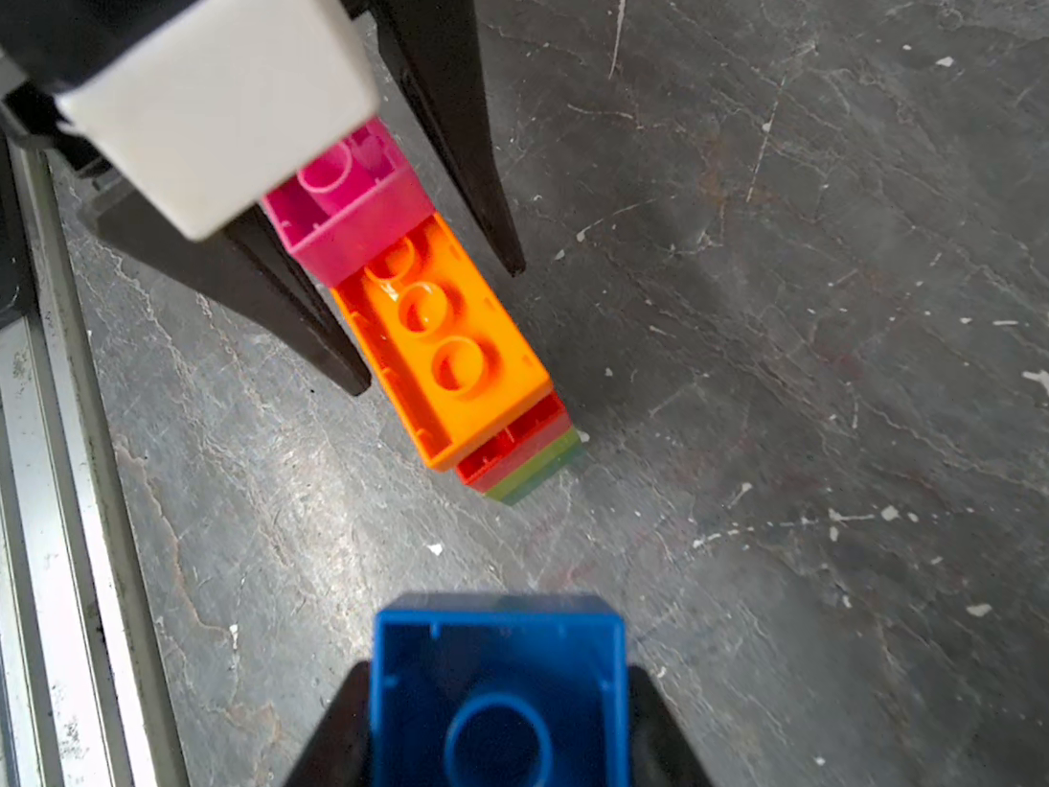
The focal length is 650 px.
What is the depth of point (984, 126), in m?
0.269
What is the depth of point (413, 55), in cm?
15.7
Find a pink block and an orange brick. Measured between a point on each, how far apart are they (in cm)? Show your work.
Pink block: at (347, 206), depth ≈ 14.5 cm
Orange brick: at (443, 345), depth ≈ 14.9 cm
Gap across the image ≈ 3.6 cm
Depth gap = 14.9 − 14.5 = 0.4 cm
Straight-line distance = √(gap across the image² + depth gap²) = √(3.6² + 0.4²) = 3.6 cm
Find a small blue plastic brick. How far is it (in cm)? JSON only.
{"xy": [500, 717], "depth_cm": 8.4}
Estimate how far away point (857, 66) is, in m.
0.289
